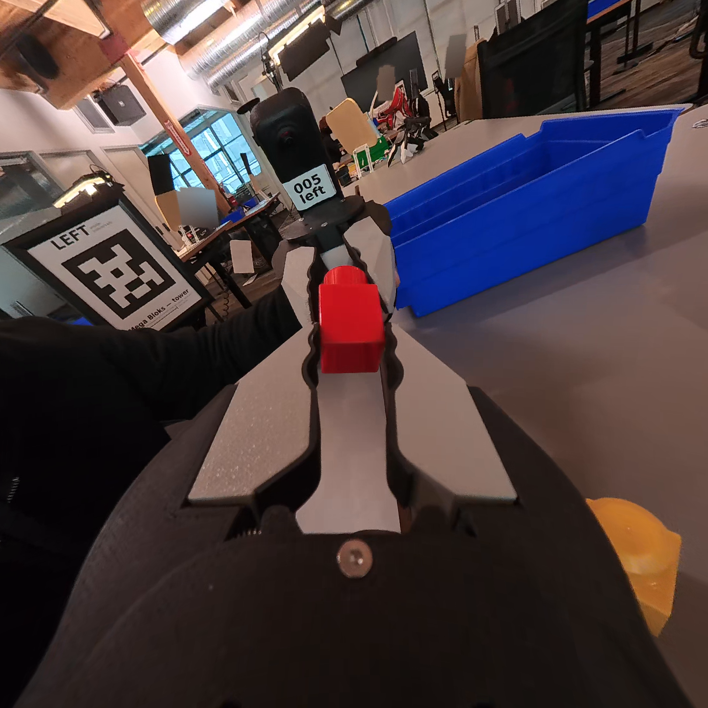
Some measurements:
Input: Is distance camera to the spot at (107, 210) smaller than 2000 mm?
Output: yes
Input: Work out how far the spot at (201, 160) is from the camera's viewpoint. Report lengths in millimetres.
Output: about 4264 mm
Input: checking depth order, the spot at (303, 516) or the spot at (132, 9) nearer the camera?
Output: the spot at (303, 516)
